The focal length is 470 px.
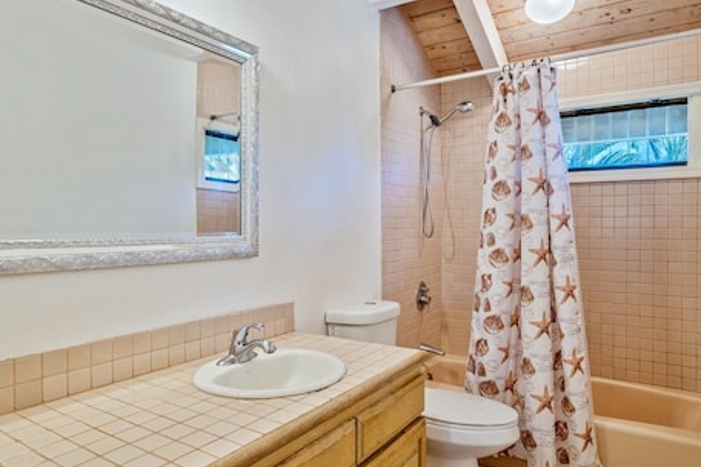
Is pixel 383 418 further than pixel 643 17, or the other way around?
pixel 643 17

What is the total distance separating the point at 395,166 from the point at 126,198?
1.79m

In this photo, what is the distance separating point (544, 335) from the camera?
2.22m

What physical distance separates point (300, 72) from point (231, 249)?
0.85 meters

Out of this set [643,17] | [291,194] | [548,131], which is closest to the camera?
[291,194]

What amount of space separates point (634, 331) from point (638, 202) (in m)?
0.77

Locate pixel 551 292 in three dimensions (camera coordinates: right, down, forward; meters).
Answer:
(0.90, 0.27, 2.25)

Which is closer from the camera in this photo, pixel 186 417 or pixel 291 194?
pixel 186 417

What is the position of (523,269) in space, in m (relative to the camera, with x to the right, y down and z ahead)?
(0.79, 0.17, 2.27)

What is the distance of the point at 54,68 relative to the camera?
1.10 meters

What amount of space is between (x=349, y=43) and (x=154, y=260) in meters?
1.54

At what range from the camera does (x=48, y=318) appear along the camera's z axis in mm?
1065

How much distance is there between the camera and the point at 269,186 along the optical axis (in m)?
1.76

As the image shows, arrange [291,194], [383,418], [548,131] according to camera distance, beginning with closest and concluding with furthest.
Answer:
[383,418] → [291,194] → [548,131]

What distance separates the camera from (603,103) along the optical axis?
3.01 meters

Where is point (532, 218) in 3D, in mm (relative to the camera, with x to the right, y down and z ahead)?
(825, -69, 2249)

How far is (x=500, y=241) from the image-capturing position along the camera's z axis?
2.35m

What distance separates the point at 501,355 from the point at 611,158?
153 centimetres

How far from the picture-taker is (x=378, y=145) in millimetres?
2592

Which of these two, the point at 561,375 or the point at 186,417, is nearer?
the point at 186,417

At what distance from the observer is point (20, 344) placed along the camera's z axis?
101cm

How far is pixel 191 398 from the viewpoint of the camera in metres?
1.10

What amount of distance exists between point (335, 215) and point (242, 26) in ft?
3.00
